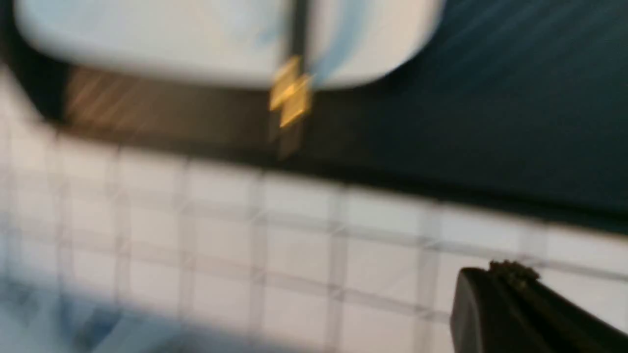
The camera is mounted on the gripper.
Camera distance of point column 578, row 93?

~0.207 metres

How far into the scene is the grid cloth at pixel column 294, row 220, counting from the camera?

~0.259 metres

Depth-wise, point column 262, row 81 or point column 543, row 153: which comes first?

point column 543, row 153

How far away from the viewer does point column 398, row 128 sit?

~0.234 metres

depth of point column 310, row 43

~0.244 metres

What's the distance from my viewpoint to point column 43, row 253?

~0.328 metres

